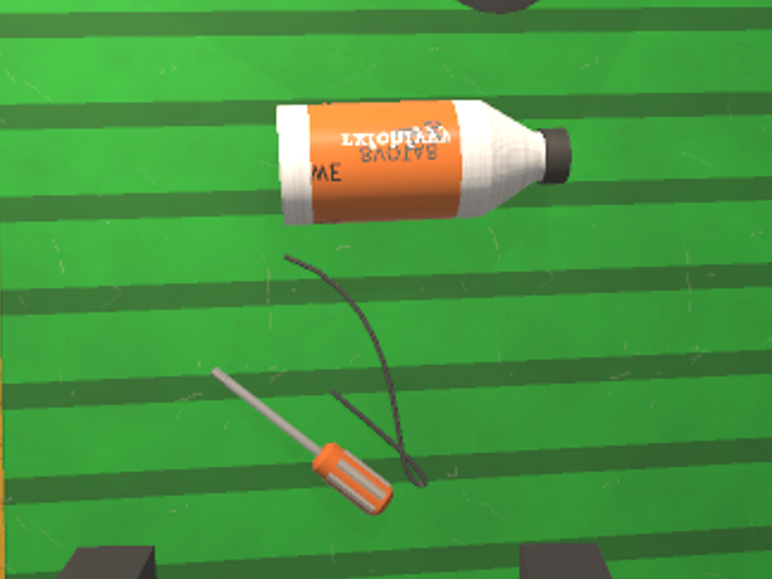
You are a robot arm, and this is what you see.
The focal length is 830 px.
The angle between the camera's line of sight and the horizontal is 85 degrees.
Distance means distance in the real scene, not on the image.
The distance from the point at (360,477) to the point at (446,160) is 17.3 centimeters.
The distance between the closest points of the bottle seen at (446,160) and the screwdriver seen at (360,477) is 8.5 centimeters.
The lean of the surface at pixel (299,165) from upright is 79 degrees.
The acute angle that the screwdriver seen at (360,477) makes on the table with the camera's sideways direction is 38 degrees.
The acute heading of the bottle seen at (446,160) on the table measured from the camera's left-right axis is 3 degrees.
